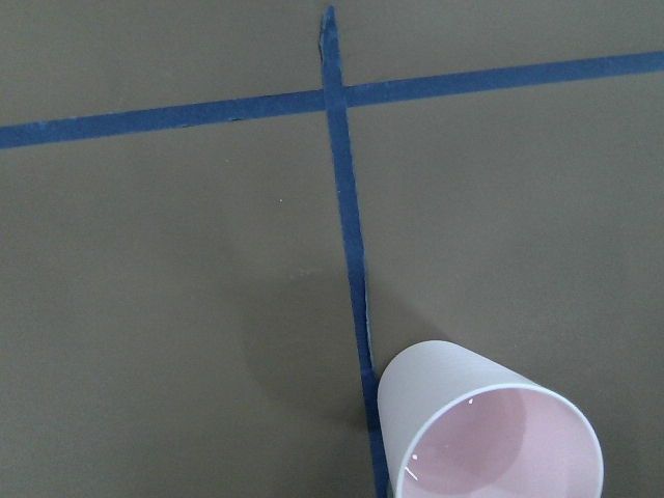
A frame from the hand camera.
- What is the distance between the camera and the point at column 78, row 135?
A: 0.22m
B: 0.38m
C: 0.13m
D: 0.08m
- A
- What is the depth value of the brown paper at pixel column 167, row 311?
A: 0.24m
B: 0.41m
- A
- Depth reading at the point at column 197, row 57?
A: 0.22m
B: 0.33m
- A
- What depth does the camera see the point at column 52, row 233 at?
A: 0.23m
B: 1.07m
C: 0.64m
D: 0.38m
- A
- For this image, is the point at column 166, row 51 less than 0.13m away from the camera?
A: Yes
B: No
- B
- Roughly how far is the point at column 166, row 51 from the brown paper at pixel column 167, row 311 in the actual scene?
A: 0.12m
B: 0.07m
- A
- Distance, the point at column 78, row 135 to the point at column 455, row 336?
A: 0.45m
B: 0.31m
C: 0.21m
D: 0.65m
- C
